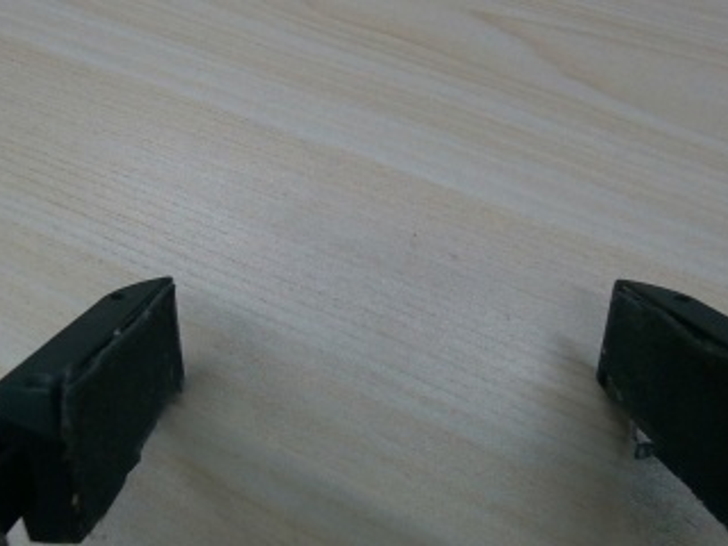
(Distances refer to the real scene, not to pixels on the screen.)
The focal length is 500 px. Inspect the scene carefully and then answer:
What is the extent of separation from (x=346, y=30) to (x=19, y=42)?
10.1 centimetres

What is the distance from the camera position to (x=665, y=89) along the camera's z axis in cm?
14.7

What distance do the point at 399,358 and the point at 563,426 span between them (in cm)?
3.6

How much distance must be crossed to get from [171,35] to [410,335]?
0.120m

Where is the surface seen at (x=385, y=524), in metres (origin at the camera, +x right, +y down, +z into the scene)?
(0.004, 0.047, 0.093)

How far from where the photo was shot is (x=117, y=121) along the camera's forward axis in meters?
0.134

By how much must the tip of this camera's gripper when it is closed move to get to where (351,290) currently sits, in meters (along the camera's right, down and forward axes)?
(-0.008, -0.003, 0.001)

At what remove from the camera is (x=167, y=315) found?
0.082m

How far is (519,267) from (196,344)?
7.6cm

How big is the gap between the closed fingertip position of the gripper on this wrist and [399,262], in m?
0.011

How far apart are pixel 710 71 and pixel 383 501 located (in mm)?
155

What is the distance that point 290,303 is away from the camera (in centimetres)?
11.1

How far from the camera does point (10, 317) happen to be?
106mm

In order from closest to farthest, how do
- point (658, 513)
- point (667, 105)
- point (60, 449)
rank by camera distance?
point (60, 449) → point (658, 513) → point (667, 105)

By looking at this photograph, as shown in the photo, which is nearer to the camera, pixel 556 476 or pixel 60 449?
pixel 60 449

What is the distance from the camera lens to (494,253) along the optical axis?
12.0cm

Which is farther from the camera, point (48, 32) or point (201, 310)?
point (48, 32)

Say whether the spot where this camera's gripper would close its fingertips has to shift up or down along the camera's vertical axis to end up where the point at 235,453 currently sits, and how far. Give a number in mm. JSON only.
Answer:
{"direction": "down", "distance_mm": 29}

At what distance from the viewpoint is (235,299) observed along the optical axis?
111mm

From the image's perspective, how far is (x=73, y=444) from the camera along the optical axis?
58mm

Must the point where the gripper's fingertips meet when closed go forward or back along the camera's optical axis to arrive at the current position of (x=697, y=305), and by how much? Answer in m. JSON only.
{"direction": "back", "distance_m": 0.034}

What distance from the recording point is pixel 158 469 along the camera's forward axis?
0.095 metres

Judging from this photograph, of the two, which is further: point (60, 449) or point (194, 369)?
point (194, 369)

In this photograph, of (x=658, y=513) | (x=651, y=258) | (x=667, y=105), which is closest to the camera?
(x=658, y=513)

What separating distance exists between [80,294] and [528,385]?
0.101 m

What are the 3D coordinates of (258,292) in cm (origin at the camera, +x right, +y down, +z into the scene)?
(-2.4, 0.4, 11.2)

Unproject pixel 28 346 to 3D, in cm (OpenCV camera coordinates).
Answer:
(-7.3, 1.6, 10.4)
